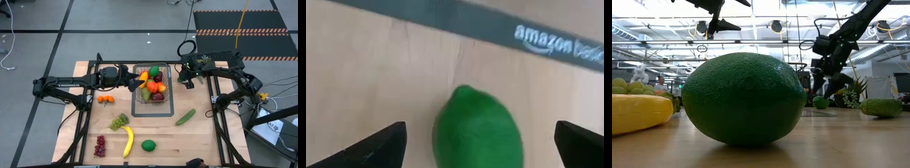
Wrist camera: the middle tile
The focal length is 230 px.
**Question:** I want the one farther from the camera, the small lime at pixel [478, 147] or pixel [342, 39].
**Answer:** pixel [342, 39]

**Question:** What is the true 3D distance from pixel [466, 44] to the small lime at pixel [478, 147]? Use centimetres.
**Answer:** 7.7

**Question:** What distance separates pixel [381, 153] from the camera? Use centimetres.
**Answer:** 7.9

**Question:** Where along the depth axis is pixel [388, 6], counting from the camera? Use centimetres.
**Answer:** 14.6

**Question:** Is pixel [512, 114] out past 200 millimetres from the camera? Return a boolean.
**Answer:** False

